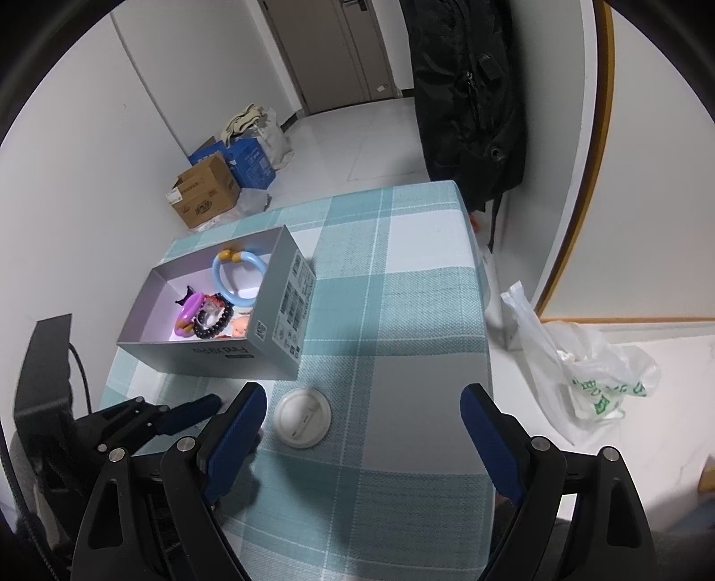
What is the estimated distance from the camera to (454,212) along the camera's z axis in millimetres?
239

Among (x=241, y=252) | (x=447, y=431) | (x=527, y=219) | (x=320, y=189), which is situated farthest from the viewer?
(x=320, y=189)

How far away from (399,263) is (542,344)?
0.307m

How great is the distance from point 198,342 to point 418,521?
0.166 metres

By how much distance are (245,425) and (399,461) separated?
9.5cm

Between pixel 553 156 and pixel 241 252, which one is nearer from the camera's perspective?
pixel 241 252

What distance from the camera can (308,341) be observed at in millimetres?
204

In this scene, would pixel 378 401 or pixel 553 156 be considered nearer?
pixel 378 401

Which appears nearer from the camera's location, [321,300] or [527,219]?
[321,300]

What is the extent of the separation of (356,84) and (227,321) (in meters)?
2.406

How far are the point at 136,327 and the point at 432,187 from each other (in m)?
0.344

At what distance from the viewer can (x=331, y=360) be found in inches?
7.47

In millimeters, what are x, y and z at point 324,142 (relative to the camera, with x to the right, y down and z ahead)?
(-252, -1049, 1481)

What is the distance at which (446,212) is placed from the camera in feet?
0.795

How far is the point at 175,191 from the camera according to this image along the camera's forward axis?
862 mm

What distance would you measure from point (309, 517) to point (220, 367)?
12.1 cm

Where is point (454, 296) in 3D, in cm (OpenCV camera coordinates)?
(6.4, -1.0, 19.1)

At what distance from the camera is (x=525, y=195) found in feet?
1.250

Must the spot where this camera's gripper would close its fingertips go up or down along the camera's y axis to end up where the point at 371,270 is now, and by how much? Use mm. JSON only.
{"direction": "up", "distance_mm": 70}

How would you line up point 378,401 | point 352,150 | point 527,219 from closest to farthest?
1. point 378,401
2. point 527,219
3. point 352,150

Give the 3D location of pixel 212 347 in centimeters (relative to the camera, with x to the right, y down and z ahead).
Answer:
(-9.4, 2.3, 15.2)

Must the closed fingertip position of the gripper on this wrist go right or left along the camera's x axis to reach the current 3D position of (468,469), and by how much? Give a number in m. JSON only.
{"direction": "right", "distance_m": 0.056}

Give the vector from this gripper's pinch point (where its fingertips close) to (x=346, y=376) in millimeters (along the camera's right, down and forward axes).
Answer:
(-13, 8, 50)

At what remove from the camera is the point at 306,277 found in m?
0.221

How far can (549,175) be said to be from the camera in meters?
0.267

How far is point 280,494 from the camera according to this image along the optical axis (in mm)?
142

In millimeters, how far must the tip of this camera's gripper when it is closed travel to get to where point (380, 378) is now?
45
